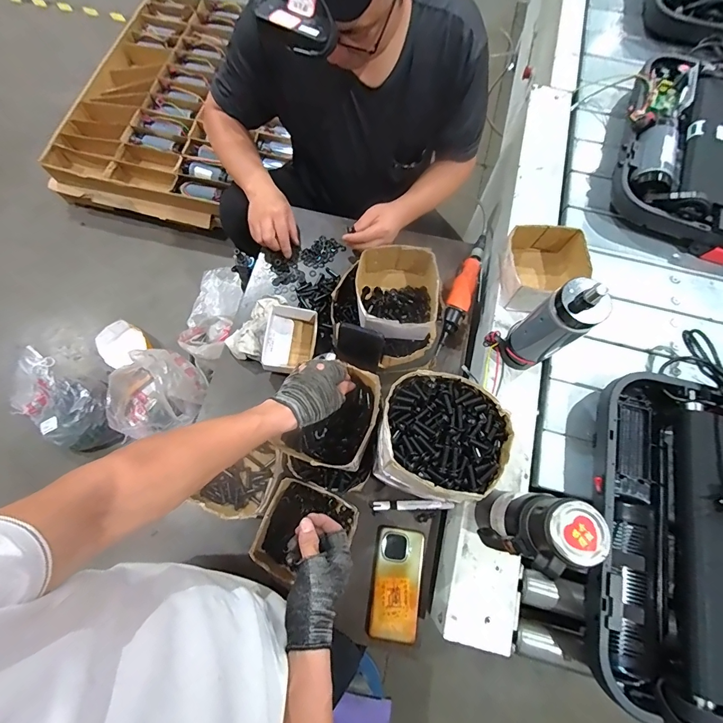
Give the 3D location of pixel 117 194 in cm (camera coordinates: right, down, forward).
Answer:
(-98.2, -67.1, 149.6)

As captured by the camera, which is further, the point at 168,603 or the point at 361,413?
the point at 361,413

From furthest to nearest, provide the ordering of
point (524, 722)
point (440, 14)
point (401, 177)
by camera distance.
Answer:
point (524, 722)
point (401, 177)
point (440, 14)

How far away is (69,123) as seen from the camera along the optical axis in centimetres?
148.5

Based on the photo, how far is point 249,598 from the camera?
0.458 metres

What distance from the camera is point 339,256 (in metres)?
0.838

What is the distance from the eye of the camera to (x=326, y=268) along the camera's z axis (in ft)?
2.691

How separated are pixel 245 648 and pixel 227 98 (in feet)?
3.163

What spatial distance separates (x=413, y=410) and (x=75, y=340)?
4.979ft

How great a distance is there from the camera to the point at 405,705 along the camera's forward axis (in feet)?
3.747

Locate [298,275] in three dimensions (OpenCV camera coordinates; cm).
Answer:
(-13.8, -18.9, 81.9)

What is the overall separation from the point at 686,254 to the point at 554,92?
50.3cm

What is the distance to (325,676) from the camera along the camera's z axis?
39.6cm

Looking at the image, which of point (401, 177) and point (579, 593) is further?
point (401, 177)

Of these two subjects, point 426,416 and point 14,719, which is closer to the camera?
point 14,719

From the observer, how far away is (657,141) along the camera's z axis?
2.472 ft

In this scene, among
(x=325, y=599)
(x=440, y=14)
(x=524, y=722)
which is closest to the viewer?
(x=325, y=599)

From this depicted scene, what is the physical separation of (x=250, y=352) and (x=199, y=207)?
3.353 ft

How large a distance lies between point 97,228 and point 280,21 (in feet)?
4.941

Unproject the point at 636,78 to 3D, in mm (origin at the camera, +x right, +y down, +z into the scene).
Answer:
(639, -656, 862)

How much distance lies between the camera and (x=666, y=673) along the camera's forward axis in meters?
0.521

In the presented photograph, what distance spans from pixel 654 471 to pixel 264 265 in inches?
32.49

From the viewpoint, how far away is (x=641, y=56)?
93.7 centimetres
